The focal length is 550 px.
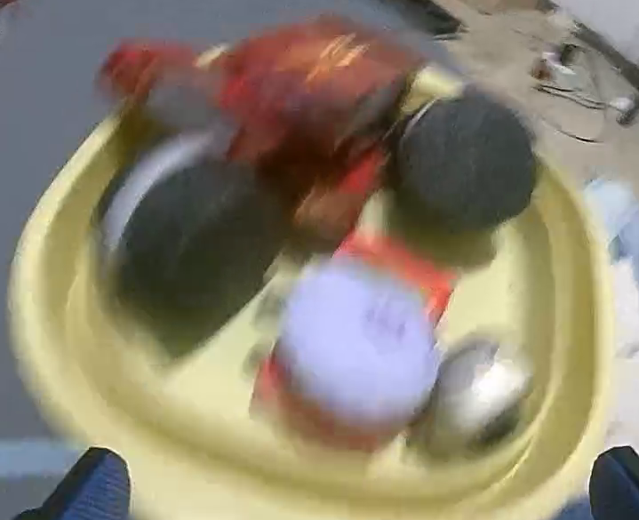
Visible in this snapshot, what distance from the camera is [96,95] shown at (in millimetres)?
294

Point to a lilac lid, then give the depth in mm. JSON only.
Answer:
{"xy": [359, 338], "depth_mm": 177}

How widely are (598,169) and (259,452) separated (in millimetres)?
1344

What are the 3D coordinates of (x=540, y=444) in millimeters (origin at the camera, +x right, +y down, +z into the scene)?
(89, 73, 199)

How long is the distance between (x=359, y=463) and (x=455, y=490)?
0.035 m

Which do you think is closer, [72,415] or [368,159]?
[72,415]

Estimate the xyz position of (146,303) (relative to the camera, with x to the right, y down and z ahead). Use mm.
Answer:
(-61, 15, 187)

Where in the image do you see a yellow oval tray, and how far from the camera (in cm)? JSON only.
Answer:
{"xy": [150, 422], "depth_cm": 17.6}

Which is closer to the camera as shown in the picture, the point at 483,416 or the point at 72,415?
the point at 72,415

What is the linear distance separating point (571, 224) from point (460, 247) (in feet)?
0.204

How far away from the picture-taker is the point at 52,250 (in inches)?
7.95

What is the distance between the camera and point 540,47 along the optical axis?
161.6 cm

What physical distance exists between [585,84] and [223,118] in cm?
167.2

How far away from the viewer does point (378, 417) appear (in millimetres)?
172

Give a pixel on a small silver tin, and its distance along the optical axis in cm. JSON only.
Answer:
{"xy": [475, 391], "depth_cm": 19.2}

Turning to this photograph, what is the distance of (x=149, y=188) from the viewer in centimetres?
18.5

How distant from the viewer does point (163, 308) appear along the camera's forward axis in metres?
0.187

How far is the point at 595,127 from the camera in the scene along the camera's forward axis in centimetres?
139.3

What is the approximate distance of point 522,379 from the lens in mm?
200
